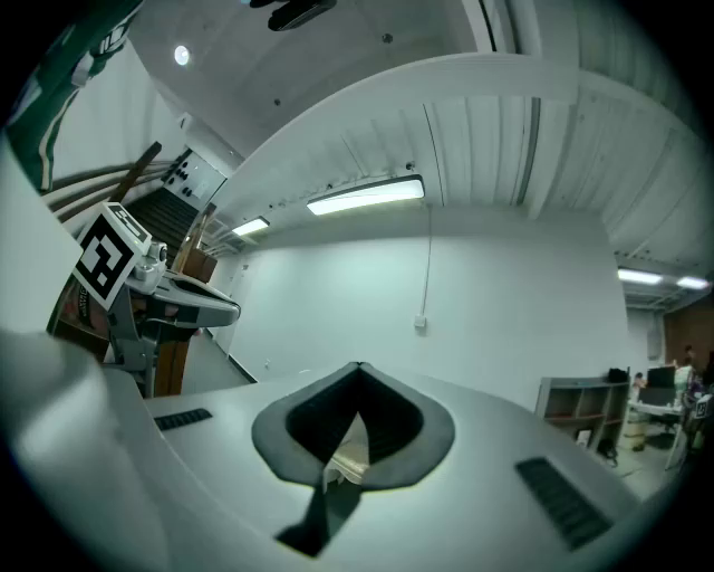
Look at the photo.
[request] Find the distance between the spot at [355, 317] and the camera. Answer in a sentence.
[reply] The estimated depth of the spot at [355, 317] from the camera is 143 cm.
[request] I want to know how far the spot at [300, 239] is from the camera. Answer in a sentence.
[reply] The spot at [300, 239] sits 220 cm from the camera.
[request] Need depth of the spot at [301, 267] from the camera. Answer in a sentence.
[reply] The range from the camera to the spot at [301, 267] is 197 cm.
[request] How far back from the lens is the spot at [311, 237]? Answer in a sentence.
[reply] The camera's distance to the spot at [311, 237] comes out to 211 cm.
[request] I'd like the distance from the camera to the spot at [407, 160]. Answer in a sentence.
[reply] In this image, the depth of the spot at [407, 160] is roughly 116 cm.
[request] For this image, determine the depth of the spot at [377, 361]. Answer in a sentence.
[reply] The spot at [377, 361] sits 122 cm from the camera.
